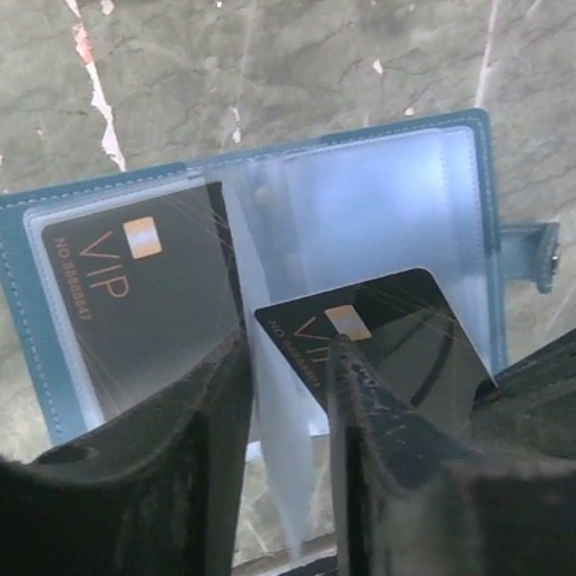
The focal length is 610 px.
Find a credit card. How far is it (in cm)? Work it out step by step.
Pixel: (143, 267)
Edges: (68, 323), (235, 282)
Apparent span = sqrt((235 - 68)^2 + (323 - 282)^2) = 172 px
Real span ≈ 5.3 cm
Distance from the camera = focal length * real span / apparent span = 610 * 5.3 / 172 = 18.8 cm
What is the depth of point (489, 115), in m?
0.205
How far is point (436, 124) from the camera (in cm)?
20.1
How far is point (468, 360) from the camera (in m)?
0.145
